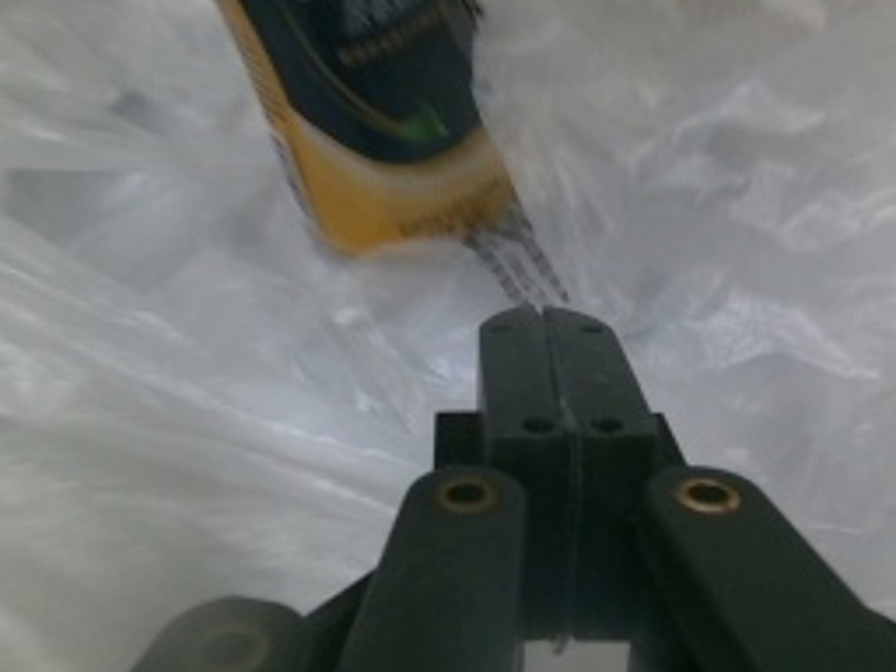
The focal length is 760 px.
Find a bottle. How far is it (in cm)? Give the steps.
Position in the image: (362, 64)
Endpoints: (255, 86), (473, 21)
Apparent span = sqrt((473 - 255)**2 + (86 - 21)**2) = 227 px
True span ~ 4.7 cm
Depth = focal length * true span / apparent span = 760 * 4.7 / 227 = 15.7 cm
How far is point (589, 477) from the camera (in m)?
0.080
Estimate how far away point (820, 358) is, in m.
0.168
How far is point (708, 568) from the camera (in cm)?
6.1
